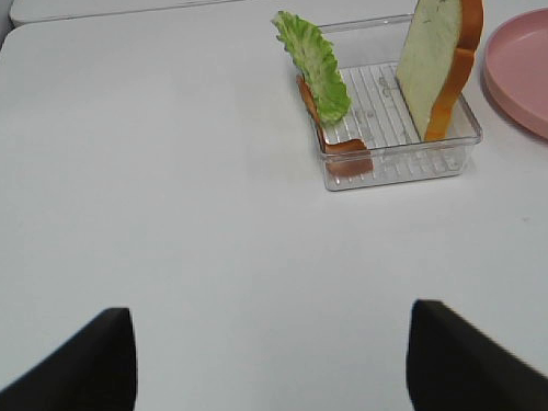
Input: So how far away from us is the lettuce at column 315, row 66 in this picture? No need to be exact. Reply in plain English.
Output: Maybe 51 centimeters.
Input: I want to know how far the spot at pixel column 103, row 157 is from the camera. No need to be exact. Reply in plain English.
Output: It's roughly 52 centimeters from the lens.
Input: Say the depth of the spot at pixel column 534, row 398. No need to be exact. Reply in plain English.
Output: Roughly 8 centimeters.
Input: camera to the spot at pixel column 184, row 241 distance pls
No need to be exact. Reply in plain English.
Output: About 45 centimeters from the camera.
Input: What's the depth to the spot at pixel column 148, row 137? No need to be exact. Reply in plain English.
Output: Approximately 53 centimeters.
